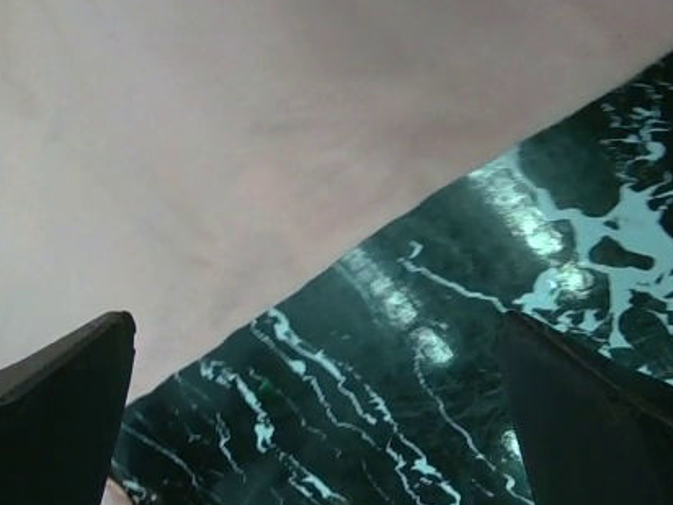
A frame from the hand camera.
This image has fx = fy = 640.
Q: How far past the fingertips, in the pointing direction, is the shirt @ <203, 59>?
(A) 5.1 centimeters
(B) 19.5 centimeters
(C) 9.9 centimeters
(D) 2.6 centimeters
A: (C)
Q: How far laterally do the gripper fingers have to travel to be aligned with the shirt @ <203, 59>?
(A) left 3.6 centimeters
(B) right 3.6 centimeters
A: (A)
